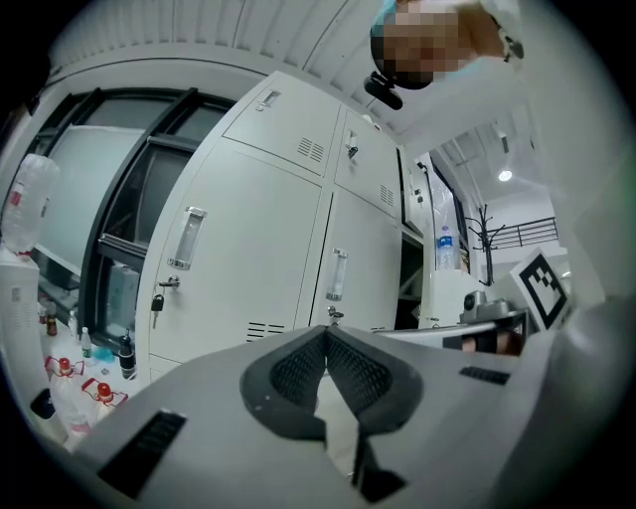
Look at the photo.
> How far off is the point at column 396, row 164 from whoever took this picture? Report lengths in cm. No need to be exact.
Roughly 54 centimeters.
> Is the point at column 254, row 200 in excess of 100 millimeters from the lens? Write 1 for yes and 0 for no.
1
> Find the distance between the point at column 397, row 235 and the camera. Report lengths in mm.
About 458 millimeters from the camera.
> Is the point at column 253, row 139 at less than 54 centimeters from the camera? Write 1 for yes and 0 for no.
1
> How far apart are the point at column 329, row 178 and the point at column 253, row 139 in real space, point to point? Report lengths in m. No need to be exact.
Around 0.20 meters.
